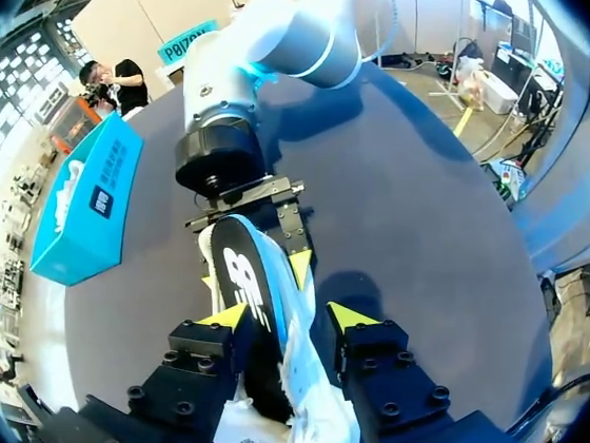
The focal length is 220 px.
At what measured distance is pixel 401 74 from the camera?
5.148ft

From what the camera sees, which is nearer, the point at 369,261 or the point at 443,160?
the point at 369,261

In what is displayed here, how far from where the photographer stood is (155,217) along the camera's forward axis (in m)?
0.346

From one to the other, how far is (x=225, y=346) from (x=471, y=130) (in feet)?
6.111

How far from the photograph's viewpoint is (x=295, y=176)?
31.2 cm

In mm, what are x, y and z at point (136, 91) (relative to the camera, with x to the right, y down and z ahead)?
(-1274, -1051, 1224)

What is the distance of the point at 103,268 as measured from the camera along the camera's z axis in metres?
0.318

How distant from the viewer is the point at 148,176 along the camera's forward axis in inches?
16.14

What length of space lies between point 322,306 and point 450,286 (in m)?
0.151

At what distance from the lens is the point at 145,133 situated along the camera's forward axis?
0.518m

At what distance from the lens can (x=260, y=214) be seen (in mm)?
285

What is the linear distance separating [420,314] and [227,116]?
0.296 metres

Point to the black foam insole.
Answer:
(241,278)

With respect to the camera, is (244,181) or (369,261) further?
(369,261)

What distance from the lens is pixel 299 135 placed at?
0.347m

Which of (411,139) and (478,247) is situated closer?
(478,247)

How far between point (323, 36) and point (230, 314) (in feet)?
0.936

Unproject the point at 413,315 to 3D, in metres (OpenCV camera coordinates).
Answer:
(0.128, 0.101, 0.200)
